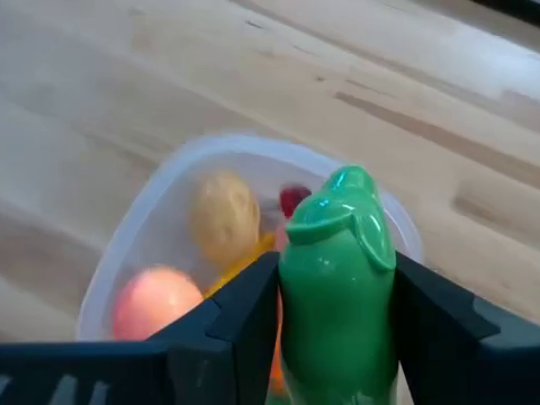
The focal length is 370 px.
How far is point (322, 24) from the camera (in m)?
0.277
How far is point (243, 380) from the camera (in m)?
0.064
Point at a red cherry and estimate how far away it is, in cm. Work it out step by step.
Location: (295, 191)
Edges: (281, 207), (302, 185)
Size in pixels = sqrt((302 - 281)**2 + (207 - 185)**2) = 30 px
Actual size ~ 2.1 cm
Distance from the camera = focal length * actual size / size in pixels = 370 * 2.1 / 30 = 25.9 cm
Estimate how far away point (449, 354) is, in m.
0.068
